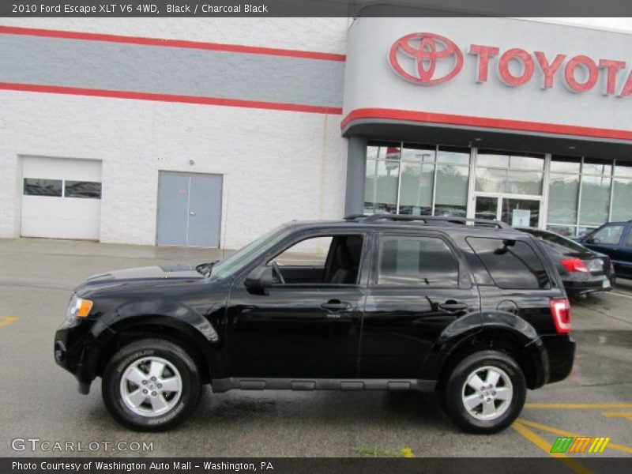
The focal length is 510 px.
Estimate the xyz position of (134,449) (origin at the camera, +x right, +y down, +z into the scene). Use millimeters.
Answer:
(-1303, 1524, 3662)

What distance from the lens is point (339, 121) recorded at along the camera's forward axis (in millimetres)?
17016

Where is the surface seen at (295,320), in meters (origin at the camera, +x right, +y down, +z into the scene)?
(-0.17, 0.66, 4.05)

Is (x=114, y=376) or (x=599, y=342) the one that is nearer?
(x=114, y=376)

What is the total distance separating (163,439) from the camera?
3836 mm

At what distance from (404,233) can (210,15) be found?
1480 cm

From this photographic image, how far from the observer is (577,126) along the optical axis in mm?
15102

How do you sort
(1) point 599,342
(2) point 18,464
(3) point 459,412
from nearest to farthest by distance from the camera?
(2) point 18,464 < (3) point 459,412 < (1) point 599,342

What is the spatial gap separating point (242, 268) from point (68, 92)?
1497 centimetres

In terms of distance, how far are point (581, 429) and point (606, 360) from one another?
2.68m

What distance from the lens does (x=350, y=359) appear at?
13.4 ft

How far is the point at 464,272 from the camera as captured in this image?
4.34 metres

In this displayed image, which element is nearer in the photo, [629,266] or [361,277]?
[361,277]

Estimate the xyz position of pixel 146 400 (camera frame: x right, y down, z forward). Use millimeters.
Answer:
(-1302, 1260, 3918)

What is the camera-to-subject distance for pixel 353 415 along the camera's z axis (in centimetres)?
447

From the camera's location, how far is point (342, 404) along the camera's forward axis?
15.5 ft

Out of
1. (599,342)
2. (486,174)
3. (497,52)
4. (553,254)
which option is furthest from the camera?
(486,174)

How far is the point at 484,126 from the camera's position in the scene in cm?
1459

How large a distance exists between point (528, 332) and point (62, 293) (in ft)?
27.0

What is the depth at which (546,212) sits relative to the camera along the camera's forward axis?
18.1 m

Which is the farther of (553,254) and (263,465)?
(553,254)

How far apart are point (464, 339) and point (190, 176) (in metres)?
14.0

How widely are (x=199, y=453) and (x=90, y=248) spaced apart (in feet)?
43.1
